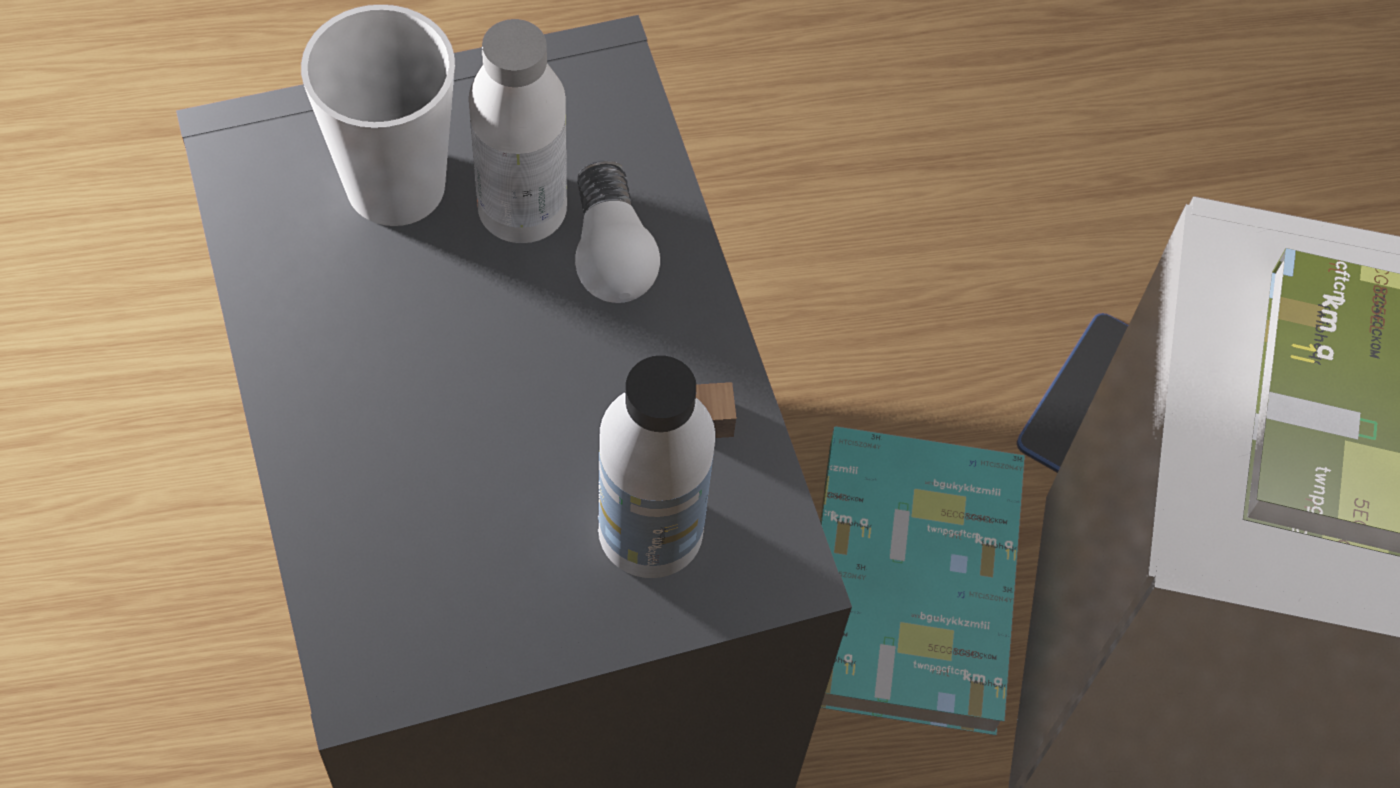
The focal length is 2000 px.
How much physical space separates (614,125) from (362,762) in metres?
0.366

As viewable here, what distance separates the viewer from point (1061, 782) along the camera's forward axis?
130.6 centimetres

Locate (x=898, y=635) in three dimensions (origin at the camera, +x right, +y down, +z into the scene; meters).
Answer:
(0.138, 0.168, 1.392)

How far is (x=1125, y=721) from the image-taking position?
46.91 inches

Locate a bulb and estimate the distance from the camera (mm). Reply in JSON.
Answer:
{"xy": [613, 237], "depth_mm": 994}

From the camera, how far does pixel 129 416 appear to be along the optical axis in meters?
1.475

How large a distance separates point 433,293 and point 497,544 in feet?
0.475

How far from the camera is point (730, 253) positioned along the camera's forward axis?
1.569 m

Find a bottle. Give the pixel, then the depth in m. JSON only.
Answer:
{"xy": [518, 135], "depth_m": 0.956}

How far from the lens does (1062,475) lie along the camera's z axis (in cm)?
141.9

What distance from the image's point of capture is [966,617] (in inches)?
55.15

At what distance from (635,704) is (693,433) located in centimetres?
18.8

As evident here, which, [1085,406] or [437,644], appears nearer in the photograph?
[437,644]

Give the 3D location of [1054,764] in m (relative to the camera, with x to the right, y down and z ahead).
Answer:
(0.227, 0.238, 1.280)

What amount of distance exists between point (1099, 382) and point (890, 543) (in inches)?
8.91

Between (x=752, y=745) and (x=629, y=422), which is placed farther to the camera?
(x=752, y=745)

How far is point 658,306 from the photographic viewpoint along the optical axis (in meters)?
1.026

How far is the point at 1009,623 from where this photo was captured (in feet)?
4.594

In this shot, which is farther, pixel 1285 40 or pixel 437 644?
pixel 1285 40
